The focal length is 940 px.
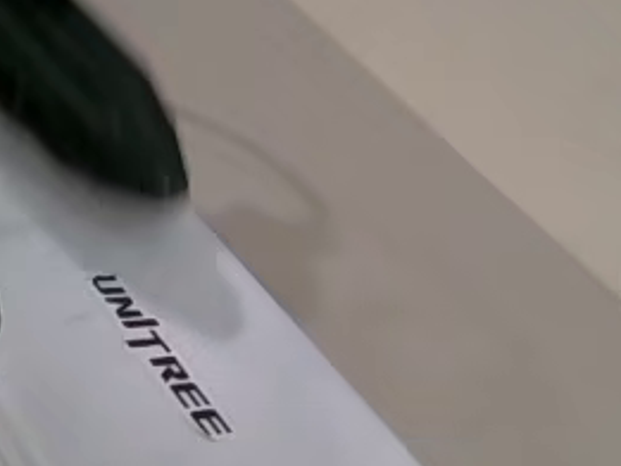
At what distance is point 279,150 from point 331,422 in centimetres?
17.0

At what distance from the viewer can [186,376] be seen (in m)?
0.21

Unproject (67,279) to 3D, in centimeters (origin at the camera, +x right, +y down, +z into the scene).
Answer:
(-5.8, 1.1, 22.1)

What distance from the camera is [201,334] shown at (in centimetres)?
22.5

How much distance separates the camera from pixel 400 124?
16.80 inches

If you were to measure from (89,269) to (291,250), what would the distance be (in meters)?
0.11

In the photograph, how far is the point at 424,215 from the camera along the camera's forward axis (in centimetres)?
37.1

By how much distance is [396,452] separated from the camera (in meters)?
0.22

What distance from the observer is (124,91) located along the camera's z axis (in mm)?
240

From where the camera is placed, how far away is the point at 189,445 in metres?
0.20

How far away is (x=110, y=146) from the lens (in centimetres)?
24.1

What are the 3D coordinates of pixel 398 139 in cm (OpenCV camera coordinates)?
(3.8, -4.1, 41.5)

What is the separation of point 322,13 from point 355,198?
0.17 metres

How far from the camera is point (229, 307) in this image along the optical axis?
23.4 centimetres

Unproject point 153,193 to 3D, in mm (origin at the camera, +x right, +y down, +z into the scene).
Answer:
(-39, -10, 234)
